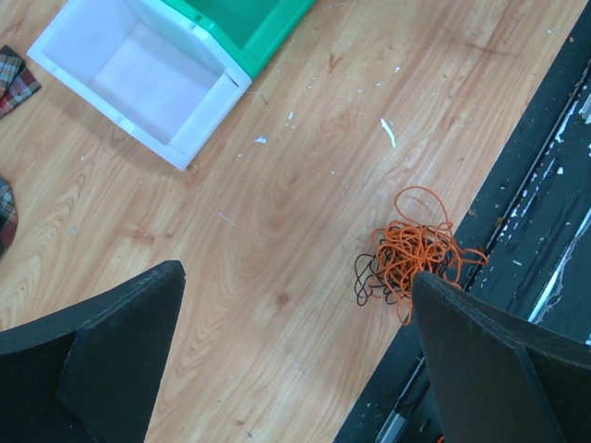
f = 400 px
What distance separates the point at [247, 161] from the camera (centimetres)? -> 43.5 centimetres
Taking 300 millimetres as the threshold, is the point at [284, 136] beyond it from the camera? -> yes
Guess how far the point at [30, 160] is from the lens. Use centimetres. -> 46.1 centimetres
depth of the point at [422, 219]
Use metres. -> 0.409 metres
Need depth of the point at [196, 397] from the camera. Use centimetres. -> 40.8 centimetres
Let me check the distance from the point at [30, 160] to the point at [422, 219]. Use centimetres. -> 44.7 centimetres
